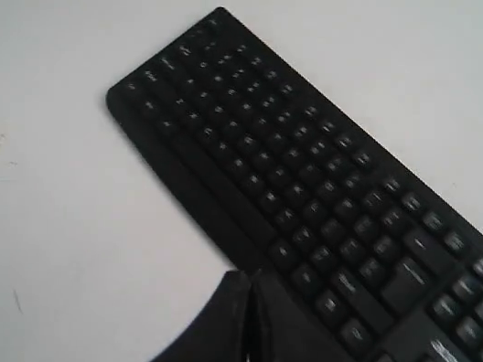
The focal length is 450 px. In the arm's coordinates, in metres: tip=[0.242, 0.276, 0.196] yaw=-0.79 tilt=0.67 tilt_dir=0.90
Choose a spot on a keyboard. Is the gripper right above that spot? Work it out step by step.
Keyboard: pixel (300, 196)
Going straight down, the gripper lands at: (264, 340)
Gap right in the picture ≈ 0.026 m
Gap up in the picture ≈ 0.103 m
Picture right, in the arm's axes = (cos(yaw), sin(yaw)) = (cos(-0.79), sin(-0.79)) = (0.704, -0.710)
Picture up, in the arm's axes = (-sin(yaw), cos(yaw)) = (0.710, 0.704)
Move = gap right · picture right + gap up · picture up = 0.026 · (0.704, -0.710) + 0.103 · (0.710, 0.704) = (0.091, 0.054) m
Goal = tip + move = (0.242, 0.276) + (0.091, 0.054) = (0.333, 0.330) m
Distance to move = √(0.091² + 0.054²) = 0.106 m
Lined up (within 0.02 m)? 0.106 ≥ 0.02, so no
